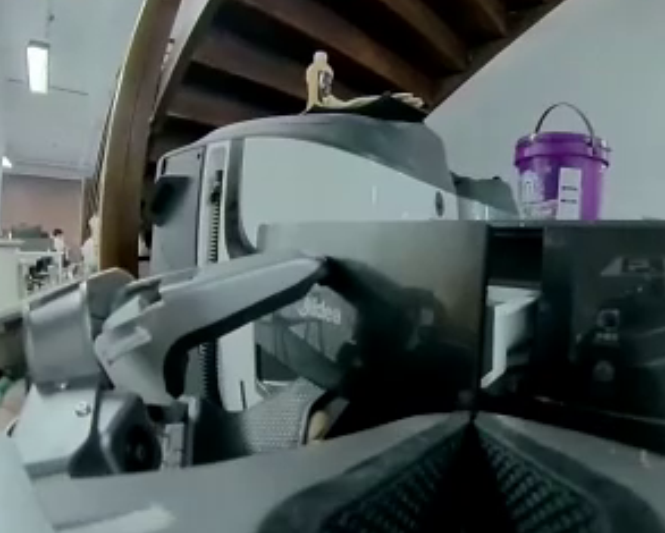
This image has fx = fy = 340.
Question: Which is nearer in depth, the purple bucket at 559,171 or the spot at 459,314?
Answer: The spot at 459,314

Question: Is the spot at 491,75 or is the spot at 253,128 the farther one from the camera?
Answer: The spot at 491,75

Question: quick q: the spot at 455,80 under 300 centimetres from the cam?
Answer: Yes

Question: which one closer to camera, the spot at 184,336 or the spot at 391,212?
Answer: The spot at 184,336

